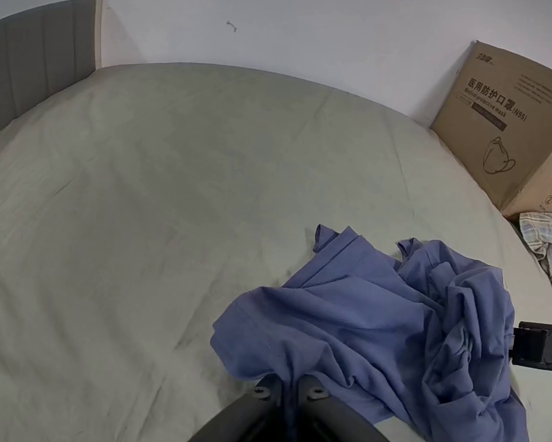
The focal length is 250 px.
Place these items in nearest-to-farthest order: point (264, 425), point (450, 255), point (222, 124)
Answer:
point (264, 425), point (450, 255), point (222, 124)

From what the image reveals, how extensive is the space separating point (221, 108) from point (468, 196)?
2.018ft

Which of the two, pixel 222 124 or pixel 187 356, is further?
pixel 222 124

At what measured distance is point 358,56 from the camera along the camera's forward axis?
83.6cm

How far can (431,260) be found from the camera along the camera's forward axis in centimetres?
24.6

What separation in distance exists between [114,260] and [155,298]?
6.1 centimetres

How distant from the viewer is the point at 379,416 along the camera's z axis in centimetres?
13.8

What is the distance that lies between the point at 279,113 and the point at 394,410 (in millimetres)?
552

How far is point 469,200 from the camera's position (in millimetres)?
490

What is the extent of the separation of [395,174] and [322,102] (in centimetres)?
36.9

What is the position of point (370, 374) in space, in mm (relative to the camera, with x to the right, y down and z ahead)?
(70, 111, 151)

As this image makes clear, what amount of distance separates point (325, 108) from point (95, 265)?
0.638 metres

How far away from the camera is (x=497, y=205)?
0.555 meters

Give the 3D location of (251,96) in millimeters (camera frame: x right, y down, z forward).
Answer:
(-63, -318, 592)

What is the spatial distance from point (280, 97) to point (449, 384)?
2.239ft

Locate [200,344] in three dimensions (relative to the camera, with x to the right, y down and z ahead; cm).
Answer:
(-5.8, 9.0, 16.5)

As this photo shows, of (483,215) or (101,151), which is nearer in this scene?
(101,151)

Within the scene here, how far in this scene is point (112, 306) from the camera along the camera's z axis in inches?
6.66

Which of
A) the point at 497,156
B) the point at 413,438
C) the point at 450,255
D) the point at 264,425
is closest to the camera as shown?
the point at 264,425

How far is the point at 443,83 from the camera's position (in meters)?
0.843

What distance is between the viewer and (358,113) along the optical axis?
693 millimetres

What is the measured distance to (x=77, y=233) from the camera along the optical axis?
21.3 cm

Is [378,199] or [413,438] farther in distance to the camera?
[378,199]
